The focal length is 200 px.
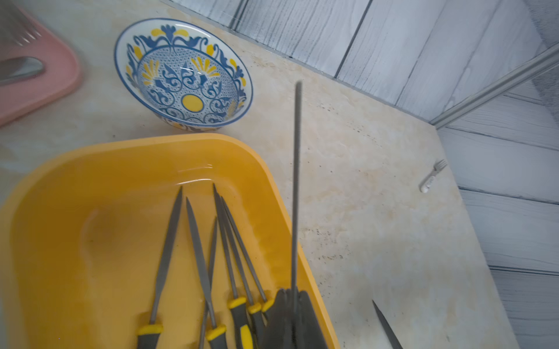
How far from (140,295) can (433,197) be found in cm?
60.3

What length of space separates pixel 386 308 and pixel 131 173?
36.3cm

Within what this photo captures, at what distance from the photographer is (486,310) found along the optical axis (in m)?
0.448

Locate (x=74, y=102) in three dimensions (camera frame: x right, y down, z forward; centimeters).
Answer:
(-19.7, -7.0, 18.4)

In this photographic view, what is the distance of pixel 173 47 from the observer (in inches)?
8.38

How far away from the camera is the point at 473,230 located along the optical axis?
560 millimetres

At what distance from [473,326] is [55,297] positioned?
643 mm

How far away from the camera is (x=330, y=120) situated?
38.4cm

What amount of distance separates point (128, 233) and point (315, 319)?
0.580 ft

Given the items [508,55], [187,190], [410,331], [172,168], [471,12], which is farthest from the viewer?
[508,55]

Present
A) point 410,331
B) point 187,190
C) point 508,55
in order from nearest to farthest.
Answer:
point 187,190 → point 410,331 → point 508,55

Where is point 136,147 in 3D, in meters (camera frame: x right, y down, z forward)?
(-0.106, -0.023, 0.140)

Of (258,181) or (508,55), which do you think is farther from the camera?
(508,55)

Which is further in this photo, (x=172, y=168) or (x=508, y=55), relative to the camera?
(x=508, y=55)

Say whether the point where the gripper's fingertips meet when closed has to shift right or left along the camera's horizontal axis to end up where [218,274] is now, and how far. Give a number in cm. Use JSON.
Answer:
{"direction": "left", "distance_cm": 6.5}

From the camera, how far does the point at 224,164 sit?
20.8cm

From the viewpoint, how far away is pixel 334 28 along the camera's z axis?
0.378 m

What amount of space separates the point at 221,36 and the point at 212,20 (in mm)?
40

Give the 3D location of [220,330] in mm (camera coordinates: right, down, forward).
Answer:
(-56, 122, 170)

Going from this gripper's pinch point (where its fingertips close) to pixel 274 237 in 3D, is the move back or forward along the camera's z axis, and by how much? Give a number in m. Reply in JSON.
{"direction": "forward", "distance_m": 0.097}

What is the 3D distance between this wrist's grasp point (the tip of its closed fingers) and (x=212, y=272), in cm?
12.2

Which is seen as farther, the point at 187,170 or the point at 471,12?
the point at 471,12

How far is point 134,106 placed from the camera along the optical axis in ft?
0.684

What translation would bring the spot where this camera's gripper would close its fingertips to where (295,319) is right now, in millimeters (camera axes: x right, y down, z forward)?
(4, -2, -22)

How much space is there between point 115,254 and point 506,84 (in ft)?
2.888

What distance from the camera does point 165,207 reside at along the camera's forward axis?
0.190 m

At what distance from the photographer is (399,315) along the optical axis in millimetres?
307
